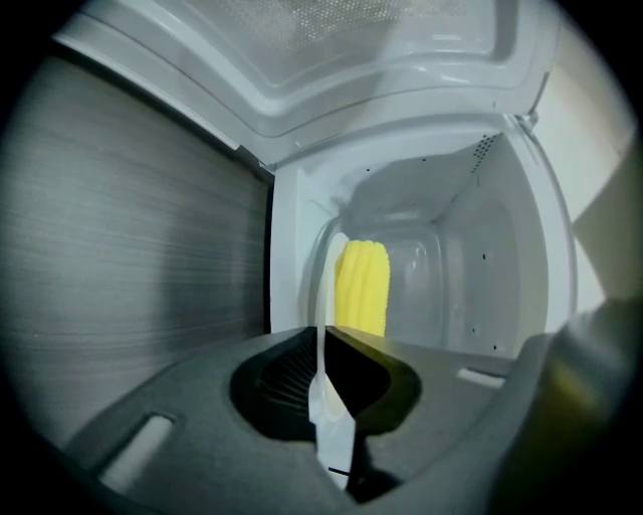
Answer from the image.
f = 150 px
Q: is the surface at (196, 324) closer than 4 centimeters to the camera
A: nope
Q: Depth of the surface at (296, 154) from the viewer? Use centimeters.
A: roughly 11.9 centimeters
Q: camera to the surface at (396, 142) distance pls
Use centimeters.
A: roughly 9.7 centimeters
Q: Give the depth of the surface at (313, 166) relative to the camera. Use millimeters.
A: roughly 130 millimeters
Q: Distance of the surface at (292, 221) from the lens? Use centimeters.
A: roughly 12.6 centimeters
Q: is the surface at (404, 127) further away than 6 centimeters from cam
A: yep
